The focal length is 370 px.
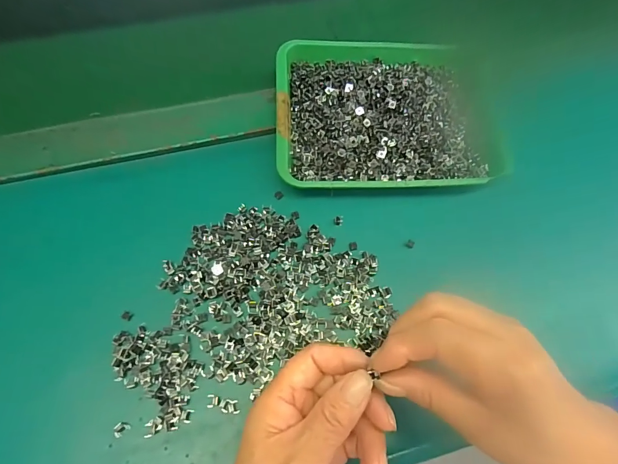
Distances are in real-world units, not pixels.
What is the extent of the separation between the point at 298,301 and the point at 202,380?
0.296 ft

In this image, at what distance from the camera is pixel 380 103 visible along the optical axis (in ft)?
1.20

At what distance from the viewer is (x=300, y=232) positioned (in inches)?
12.85

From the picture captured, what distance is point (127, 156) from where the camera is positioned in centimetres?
35.1

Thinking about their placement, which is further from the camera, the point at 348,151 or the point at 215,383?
the point at 348,151

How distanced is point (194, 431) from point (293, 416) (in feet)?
0.30

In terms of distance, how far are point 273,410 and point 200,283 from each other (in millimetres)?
128

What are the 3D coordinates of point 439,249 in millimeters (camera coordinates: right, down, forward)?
(126, 17, 361)

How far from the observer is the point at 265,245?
12.45 inches

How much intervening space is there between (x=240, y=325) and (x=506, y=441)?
0.606 feet

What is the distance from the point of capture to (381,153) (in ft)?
1.14

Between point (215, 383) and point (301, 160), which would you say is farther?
point (301, 160)

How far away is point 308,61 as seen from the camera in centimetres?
39.1

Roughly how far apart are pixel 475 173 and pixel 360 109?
12.5 centimetres

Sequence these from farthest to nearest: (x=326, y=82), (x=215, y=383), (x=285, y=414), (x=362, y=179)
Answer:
(x=326, y=82), (x=362, y=179), (x=215, y=383), (x=285, y=414)

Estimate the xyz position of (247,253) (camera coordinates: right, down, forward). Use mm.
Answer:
(-52, 18, 312)

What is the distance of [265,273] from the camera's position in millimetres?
305

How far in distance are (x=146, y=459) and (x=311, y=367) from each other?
0.13 m

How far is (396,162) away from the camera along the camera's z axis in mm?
345

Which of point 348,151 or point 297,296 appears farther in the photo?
point 348,151

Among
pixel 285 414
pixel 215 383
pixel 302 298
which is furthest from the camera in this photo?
pixel 302 298

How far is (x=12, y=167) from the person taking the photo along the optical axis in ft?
1.11

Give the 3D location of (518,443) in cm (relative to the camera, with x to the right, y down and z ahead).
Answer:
(10.1, 10.2, 17.9)
